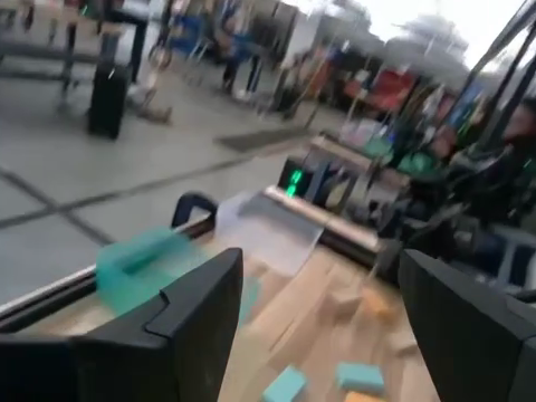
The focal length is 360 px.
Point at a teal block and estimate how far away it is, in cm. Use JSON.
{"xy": [357, 377], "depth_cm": 47.0}
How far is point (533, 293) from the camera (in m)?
0.66
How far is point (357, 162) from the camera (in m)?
1.82
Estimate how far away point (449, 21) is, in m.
4.25
